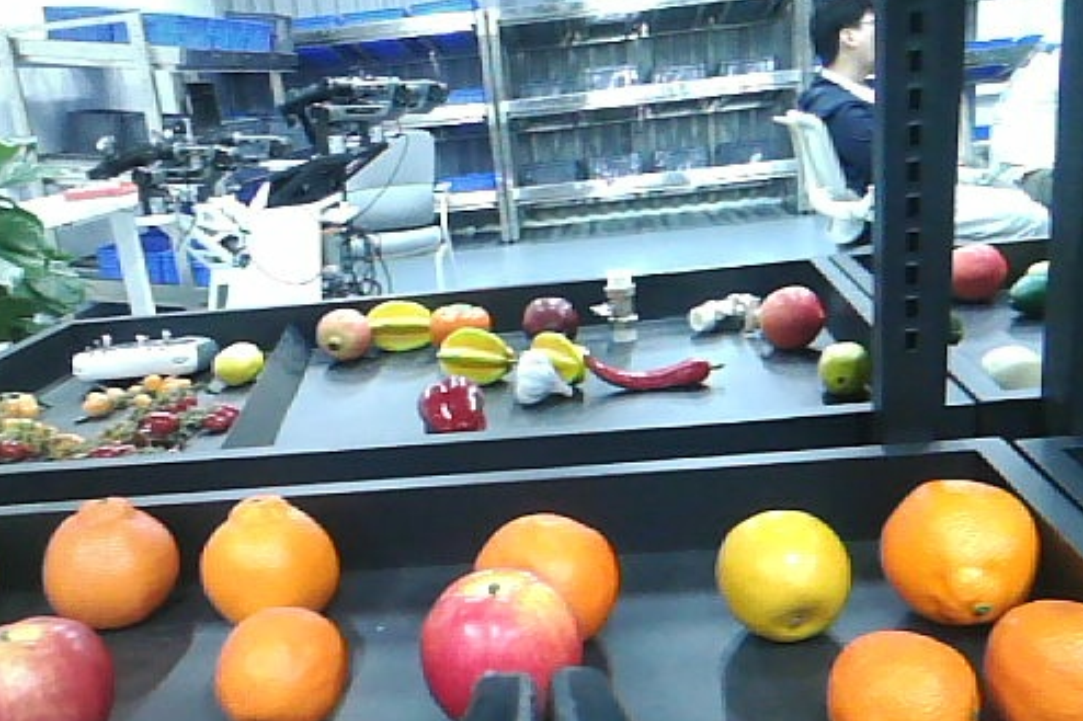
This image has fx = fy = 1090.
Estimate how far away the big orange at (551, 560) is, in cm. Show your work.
Physical span ~ 9.1 cm
Edge pixels: (500, 527), (616, 602)
Span in pixels = sqrt((616 - 500)**2 + (602 - 527)**2) = 138 px
Distance from the camera = focal length * physical span / span in pixels = 1090 * 9.1 / 138 = 71.9 cm
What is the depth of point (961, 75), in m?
0.761
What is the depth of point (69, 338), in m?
1.689
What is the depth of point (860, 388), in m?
1.177
